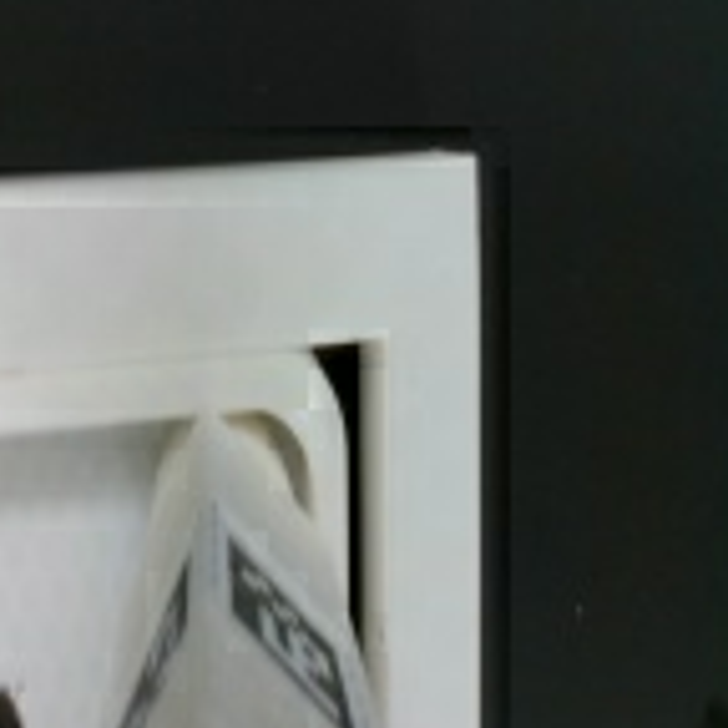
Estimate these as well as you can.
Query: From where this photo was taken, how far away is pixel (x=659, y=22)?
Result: 19.5 cm, roughly.
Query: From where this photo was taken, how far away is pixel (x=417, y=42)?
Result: 18.5 cm, roughly.
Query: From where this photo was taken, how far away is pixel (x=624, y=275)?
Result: 20.0 cm, roughly.
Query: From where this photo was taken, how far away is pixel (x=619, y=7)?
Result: 19.3 cm, roughly.
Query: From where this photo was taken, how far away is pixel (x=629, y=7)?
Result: 19.4 cm, roughly.
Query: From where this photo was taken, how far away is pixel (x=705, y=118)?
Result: 20.0 cm, roughly.
